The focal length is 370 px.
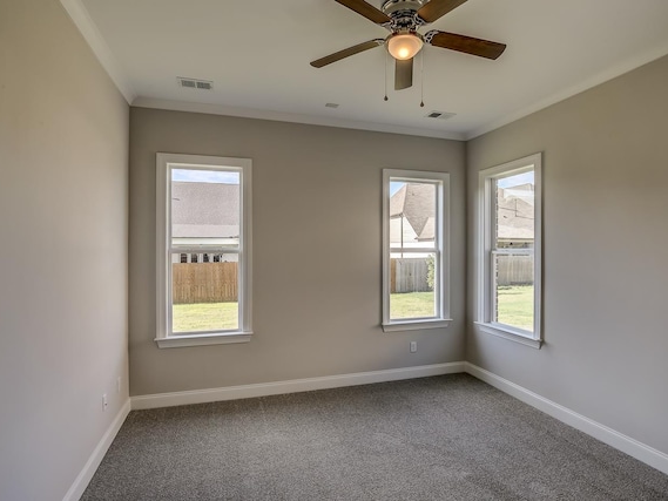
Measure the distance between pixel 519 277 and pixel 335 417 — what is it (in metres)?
2.28

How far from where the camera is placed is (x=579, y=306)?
3.04m

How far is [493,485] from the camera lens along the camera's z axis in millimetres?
2303

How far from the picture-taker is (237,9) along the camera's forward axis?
212 centimetres

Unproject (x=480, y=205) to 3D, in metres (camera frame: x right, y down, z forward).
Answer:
(1.64, -0.50, 4.14)

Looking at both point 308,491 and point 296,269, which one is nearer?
point 308,491

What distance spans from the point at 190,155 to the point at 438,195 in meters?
2.72

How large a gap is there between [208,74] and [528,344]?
3662mm

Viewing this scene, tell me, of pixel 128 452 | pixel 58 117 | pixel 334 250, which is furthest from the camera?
pixel 334 250

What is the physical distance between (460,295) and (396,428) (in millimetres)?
1910

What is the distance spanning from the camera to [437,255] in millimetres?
4346

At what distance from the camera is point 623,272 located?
2711 millimetres

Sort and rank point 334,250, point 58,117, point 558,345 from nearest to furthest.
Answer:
point 58,117 < point 558,345 < point 334,250

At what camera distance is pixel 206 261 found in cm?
358

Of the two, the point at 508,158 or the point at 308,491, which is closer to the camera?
the point at 308,491

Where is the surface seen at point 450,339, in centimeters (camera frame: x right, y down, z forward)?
(136, 104, 434)

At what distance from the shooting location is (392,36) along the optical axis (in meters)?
1.96

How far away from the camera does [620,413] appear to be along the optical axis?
273 centimetres

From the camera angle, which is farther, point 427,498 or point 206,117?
point 206,117

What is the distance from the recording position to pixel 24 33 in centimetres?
162

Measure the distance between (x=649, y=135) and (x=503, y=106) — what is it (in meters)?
1.25

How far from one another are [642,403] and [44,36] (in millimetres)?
4206

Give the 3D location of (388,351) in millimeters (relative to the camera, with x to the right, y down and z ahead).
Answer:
(595, 1111, 4085)
